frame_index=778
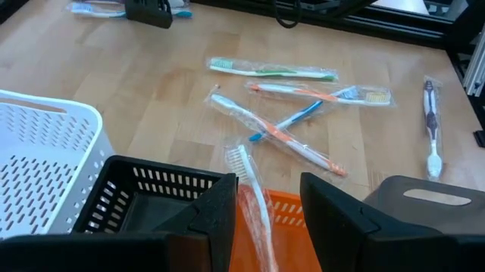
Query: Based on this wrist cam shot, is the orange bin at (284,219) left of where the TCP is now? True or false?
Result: false
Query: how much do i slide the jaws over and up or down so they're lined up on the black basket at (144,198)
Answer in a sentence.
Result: Translate 111 mm to the left and 86 mm down.
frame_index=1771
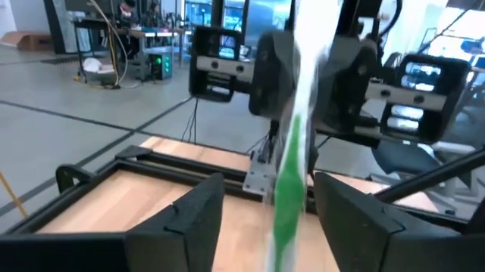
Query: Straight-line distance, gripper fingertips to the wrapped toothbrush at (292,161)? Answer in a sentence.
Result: I estimate 28 mm.
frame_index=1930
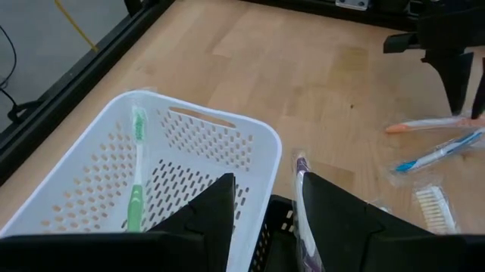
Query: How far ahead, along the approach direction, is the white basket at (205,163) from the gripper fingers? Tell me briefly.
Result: Estimated 138 mm.
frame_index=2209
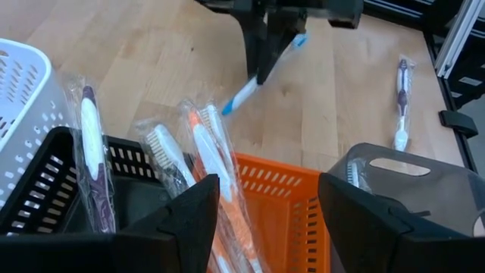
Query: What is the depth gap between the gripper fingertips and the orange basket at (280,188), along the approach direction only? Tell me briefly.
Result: Roughly 105 mm.
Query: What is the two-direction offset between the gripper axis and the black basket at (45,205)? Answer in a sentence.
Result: The offset is 160 mm to the left and 54 mm down.
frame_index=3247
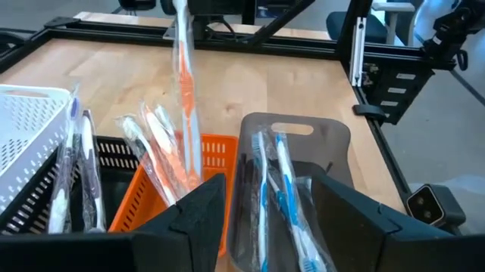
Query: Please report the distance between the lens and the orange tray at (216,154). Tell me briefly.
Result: About 335 mm.
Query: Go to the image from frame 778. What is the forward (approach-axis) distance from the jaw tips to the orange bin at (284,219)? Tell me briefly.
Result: Around 98 mm to go.
